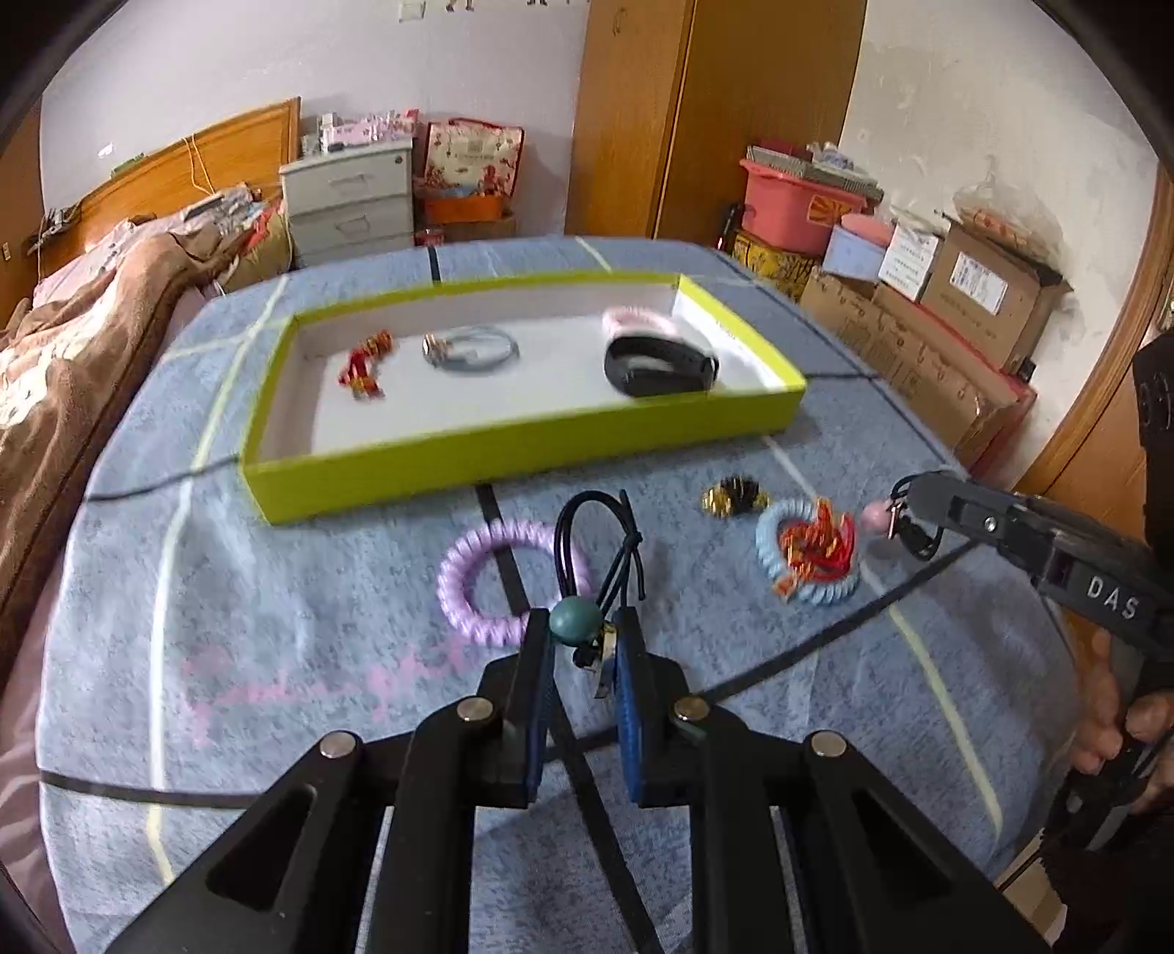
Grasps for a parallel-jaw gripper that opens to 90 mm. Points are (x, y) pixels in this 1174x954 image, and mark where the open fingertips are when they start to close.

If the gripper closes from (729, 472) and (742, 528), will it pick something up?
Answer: Yes

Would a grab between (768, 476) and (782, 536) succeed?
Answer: No

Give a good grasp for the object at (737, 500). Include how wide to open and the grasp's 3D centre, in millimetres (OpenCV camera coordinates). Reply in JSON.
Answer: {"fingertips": [[728, 470], [737, 528]], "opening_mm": 35, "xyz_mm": [68, -3, 194]}

